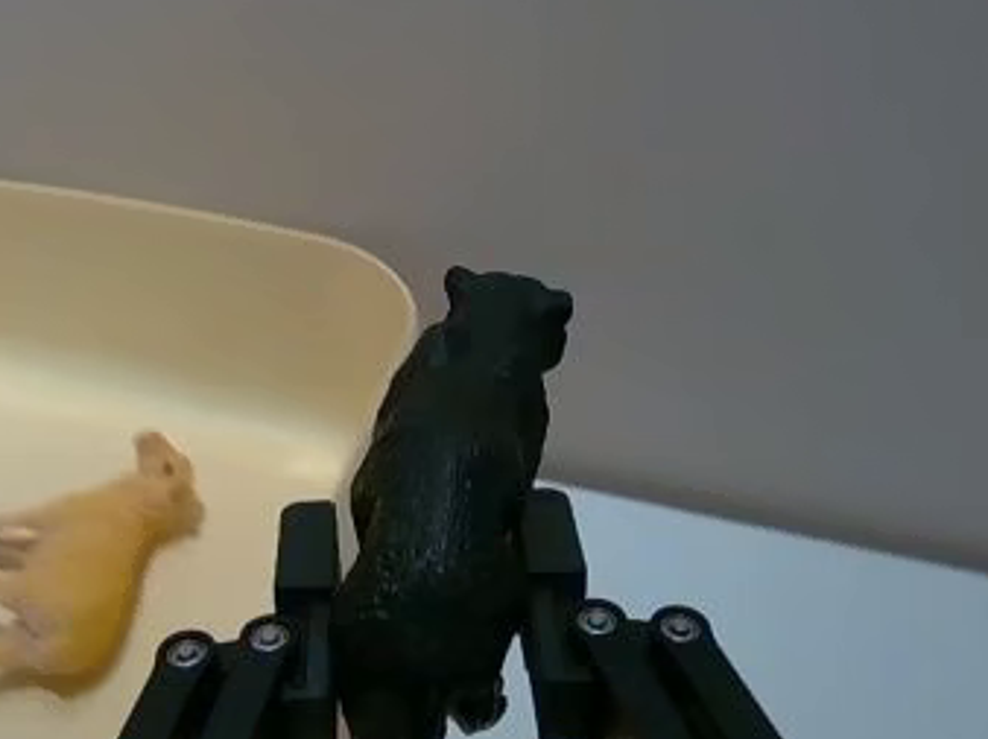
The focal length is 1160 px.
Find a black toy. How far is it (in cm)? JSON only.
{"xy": [451, 483], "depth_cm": 15.6}
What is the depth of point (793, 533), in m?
0.39
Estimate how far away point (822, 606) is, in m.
0.36
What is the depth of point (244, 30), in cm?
35.3
